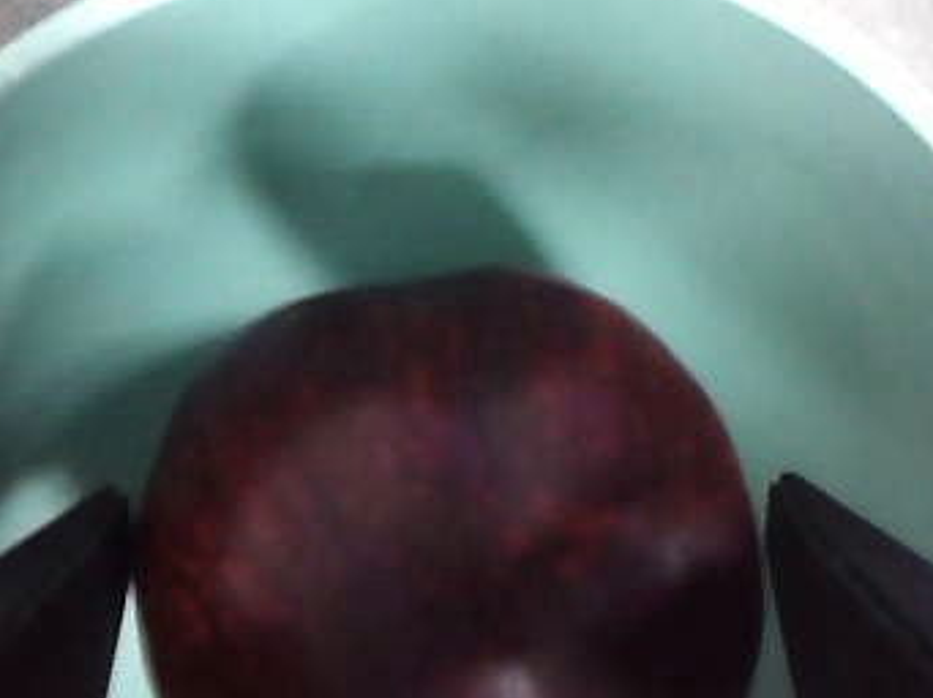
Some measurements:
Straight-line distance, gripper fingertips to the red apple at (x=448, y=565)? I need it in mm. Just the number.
28

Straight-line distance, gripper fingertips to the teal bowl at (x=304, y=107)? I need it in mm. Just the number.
46

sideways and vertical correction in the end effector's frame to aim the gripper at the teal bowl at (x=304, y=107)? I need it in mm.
17 to the left / 36 up

